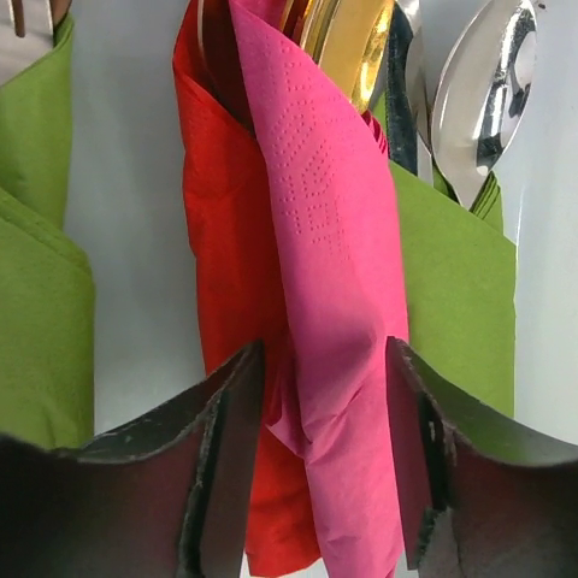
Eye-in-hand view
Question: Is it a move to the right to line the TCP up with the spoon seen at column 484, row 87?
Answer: yes

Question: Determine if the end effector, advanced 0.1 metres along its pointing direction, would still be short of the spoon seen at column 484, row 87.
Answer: no

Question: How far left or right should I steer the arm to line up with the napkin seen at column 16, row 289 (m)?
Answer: It comes to 0.071 metres left.

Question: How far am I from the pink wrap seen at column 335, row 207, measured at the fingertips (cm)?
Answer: Around 4.9 centimetres, I'd say.

